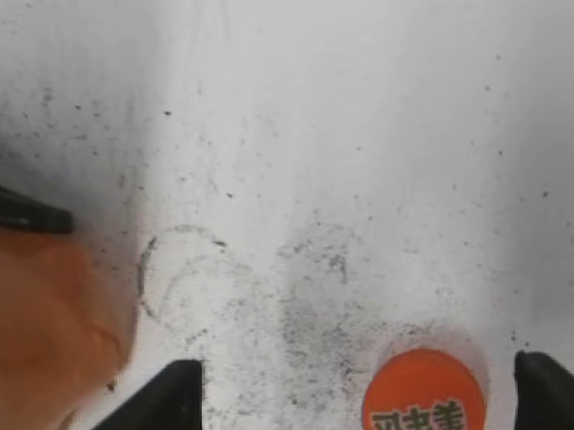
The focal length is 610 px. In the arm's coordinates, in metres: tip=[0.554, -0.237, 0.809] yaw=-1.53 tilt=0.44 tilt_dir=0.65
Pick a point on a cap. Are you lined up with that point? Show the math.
Cap: at (424, 415)
Where the gripper would land: (381, 382)
Gap right in the picture ≈ 0.010 m
Gap up in the picture ≈ -0.006 m
Picture right, in the arm's axes = (cos(yaw), sin(yaw)) = (cos(-1.53), sin(-1.53)) = (0.041, -0.999)
Picture up, in the arm's axes = (-sin(yaw), cos(yaw)) = (0.999, 0.041)
Move = gap right * picture right + gap up * picture up = 0.010 * (0.041, -0.999) + (-0.006) * (0.999, 0.041) = (-0.006, -0.010) m
Goal = tip + move = (0.554, -0.237) + (-0.006, -0.010) = (0.548, -0.247) m
Length of the move = sqrt((-0.006)^2 + (-0.010)^2) = 0.012 m
Lined up (within 0.02 m)? 0.012 < 0.02, so yes
